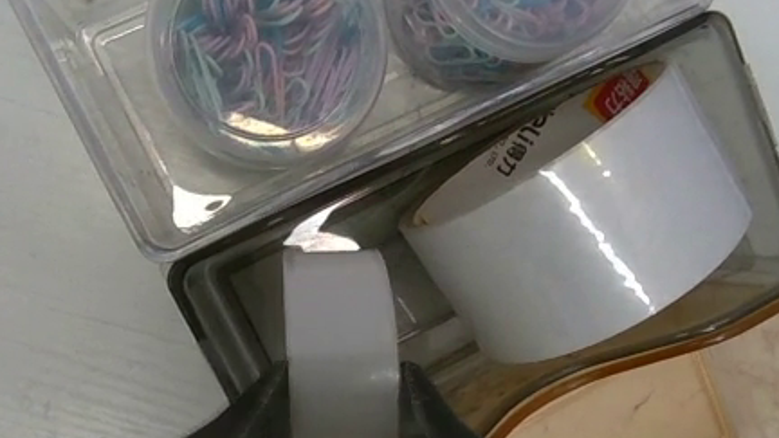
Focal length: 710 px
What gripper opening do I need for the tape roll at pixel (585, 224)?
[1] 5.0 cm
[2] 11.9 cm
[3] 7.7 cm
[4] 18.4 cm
3
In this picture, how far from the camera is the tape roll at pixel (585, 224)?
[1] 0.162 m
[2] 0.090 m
1
